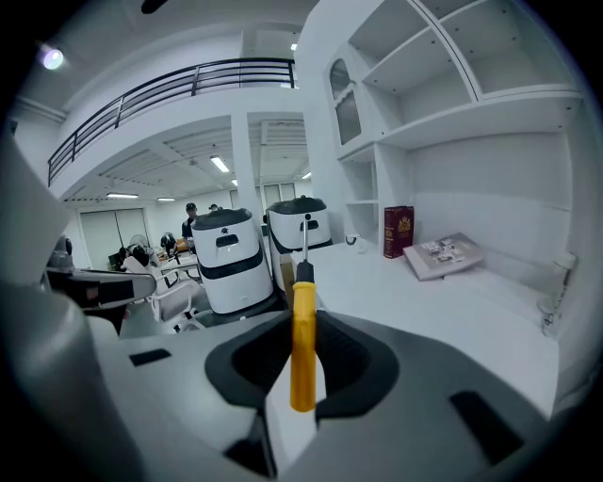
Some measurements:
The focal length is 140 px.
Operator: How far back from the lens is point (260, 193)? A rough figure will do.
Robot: 394 centimeters
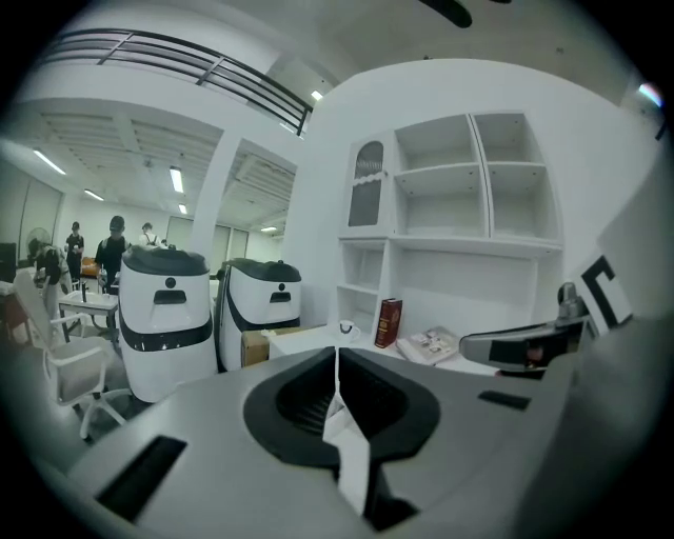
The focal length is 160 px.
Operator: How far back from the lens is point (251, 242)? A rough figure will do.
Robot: 457 centimeters
